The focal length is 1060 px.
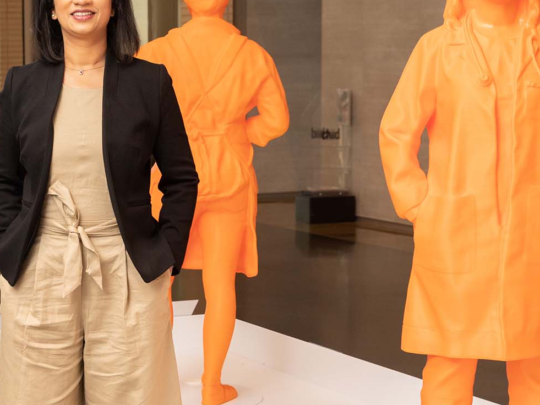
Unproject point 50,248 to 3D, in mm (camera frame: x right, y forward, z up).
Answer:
(-553, 2664, -117)

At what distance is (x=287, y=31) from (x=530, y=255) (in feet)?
36.8

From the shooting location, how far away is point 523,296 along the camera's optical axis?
3213 mm

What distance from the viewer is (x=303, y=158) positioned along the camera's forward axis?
12466 millimetres

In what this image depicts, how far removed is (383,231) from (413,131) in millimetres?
7942

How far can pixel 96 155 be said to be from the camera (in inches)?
104

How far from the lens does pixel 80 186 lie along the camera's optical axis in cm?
266

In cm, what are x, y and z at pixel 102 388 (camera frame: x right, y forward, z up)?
(-43, 273, -48)

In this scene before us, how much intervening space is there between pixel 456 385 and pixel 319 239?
24.0 feet

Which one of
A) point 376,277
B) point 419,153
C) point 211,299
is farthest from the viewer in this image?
point 419,153

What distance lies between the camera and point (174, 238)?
2.76 meters

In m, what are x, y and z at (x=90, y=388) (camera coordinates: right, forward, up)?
(-0.47, 2.75, -0.49)

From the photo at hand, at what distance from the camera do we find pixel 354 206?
12.2 m

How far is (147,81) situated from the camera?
8.91 ft

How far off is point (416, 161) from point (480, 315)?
53cm

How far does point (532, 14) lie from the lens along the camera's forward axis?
10.7 feet

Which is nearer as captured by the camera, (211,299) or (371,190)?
(211,299)

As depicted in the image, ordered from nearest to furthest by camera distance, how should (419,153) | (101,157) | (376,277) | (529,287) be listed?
(101,157) → (529,287) → (376,277) → (419,153)

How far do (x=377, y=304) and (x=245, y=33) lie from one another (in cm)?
673

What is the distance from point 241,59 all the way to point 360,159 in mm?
7560

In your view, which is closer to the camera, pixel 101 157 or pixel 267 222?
pixel 101 157

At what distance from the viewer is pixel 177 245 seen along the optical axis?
276 cm

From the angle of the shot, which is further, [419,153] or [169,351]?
[419,153]
